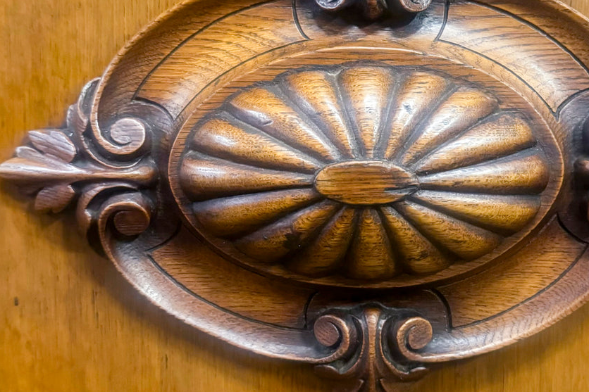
please estimate depth for the carved wood ornament
(Unit: cm) Tell me briefly.
Answer:
Somewhere near 42.7 cm.
Depth of the fan-shaped carved rosette from the viewer in cm? Answer in a sentence.
Answer:
The camera is 42.5 cm from the fan-shaped carved rosette.
In this photo, does the point at (569, 81) lie less than 20 cm from the point the shot was taken from?
Answer:
no
How far away does the point at (147, 93) sit from the point where this was shot in cm? Tell me briefly.
Answer:
Roughly 45.2 cm from the viewpoint.
The point at (14, 298) is how far from the camera in cm? Tell me briefly.
Answer:
Approximately 46.7 cm.
Need depth of the point at (448, 188) from the camera. (Unit: cm) Tell me briefly.
Answer:
43.2 cm or so.
